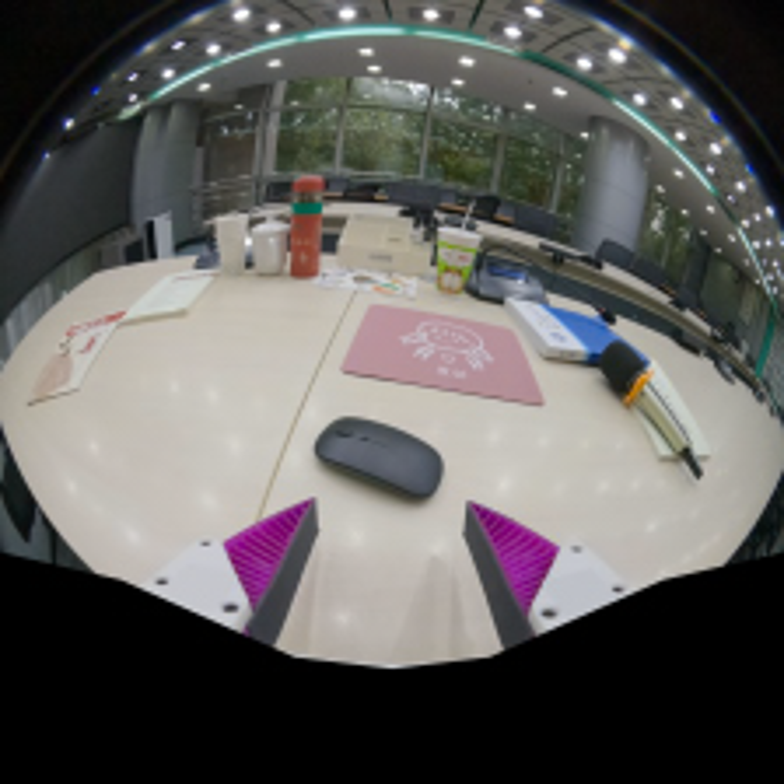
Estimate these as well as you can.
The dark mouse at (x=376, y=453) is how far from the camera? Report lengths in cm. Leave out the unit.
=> 24.9
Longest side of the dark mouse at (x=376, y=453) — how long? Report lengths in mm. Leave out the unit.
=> 108
